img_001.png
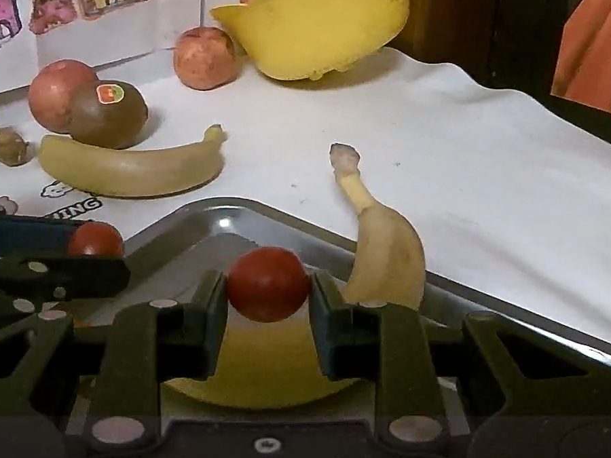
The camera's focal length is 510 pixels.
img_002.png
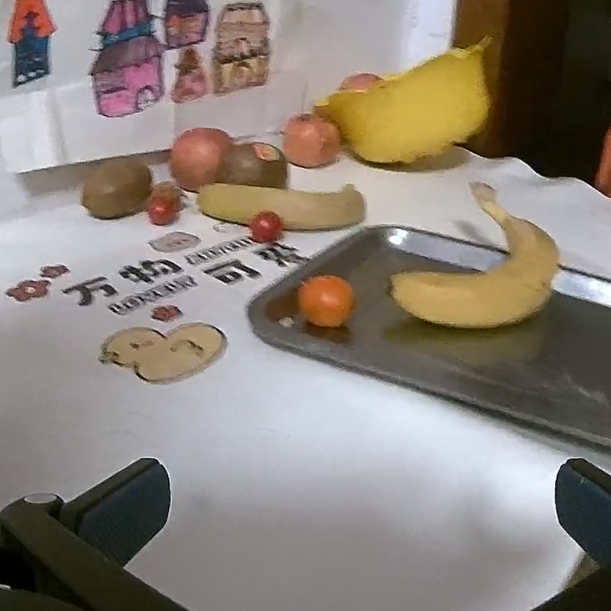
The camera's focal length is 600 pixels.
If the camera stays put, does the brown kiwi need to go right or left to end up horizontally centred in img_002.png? Right
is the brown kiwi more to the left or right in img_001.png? Left
